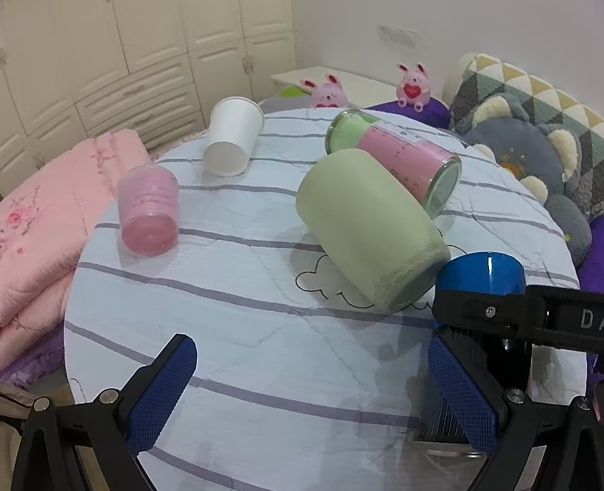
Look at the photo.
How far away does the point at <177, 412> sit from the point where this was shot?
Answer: 144 mm
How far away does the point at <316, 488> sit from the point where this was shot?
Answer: 110 mm
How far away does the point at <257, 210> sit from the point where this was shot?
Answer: 268 mm
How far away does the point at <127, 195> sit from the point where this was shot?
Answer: 216 mm
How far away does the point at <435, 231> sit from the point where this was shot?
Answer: 158 mm
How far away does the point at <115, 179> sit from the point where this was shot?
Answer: 759 mm
